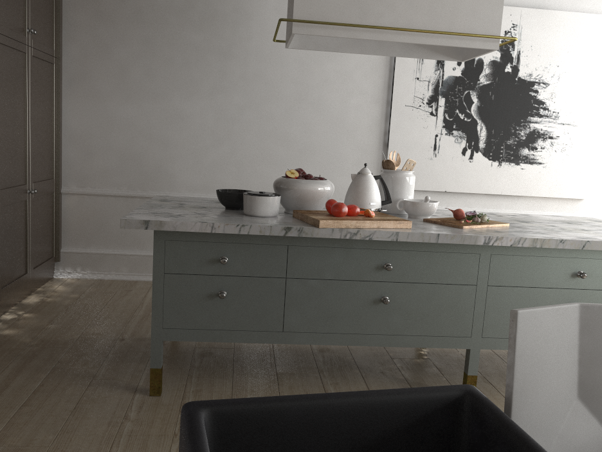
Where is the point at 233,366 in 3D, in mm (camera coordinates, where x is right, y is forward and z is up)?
(-309, 2626, -643)

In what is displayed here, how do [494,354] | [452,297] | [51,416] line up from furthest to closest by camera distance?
[494,354] → [452,297] → [51,416]

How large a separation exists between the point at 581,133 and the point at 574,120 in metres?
0.11

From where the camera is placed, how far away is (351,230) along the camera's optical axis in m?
2.15

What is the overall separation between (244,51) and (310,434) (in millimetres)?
3309

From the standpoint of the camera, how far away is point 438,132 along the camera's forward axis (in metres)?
4.07

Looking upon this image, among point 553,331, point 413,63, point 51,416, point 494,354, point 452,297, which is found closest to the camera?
point 553,331

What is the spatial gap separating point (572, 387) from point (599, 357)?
86 mm

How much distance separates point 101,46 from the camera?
12.5 feet

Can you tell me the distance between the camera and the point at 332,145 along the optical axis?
4052mm

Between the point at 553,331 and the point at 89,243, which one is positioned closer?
the point at 553,331

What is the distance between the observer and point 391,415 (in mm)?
1049

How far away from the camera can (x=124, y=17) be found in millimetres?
3788

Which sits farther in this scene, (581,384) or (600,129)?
(600,129)

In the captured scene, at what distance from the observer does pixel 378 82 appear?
13.2ft

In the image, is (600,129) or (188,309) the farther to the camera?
(600,129)

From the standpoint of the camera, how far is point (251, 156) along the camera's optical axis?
4011 millimetres

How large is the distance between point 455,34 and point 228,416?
1967 mm

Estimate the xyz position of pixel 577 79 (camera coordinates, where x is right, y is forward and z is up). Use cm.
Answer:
(199, 411, 105)

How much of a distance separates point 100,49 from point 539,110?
3095mm

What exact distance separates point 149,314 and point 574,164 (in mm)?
3174

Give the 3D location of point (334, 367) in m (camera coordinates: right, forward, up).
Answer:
(0.16, 2.68, -0.66)

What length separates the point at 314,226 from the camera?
2169mm
